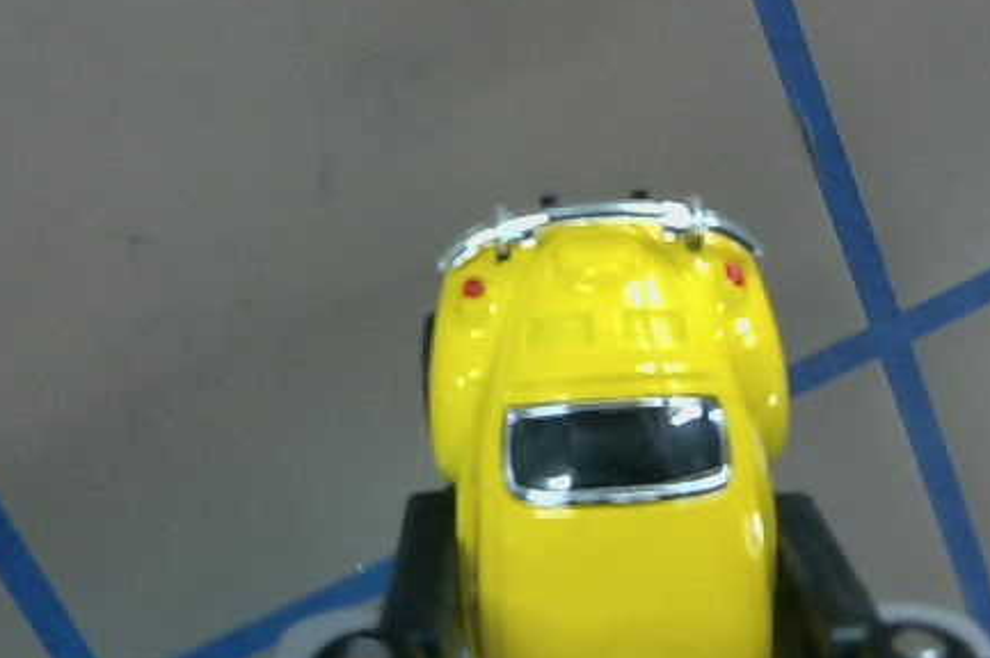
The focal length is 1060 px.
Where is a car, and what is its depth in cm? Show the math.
Location: (609, 389)
Opposite edges: (435, 458), (773, 458)
Apparent span = 773 - 435 = 338 px
Actual span: about 4.4 cm
Distance = focal length * actual span / apparent span = 1060 * 4.4 / 338 = 13.8 cm
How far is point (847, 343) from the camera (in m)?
0.299
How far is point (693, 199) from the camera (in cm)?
27.9
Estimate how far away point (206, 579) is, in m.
0.282
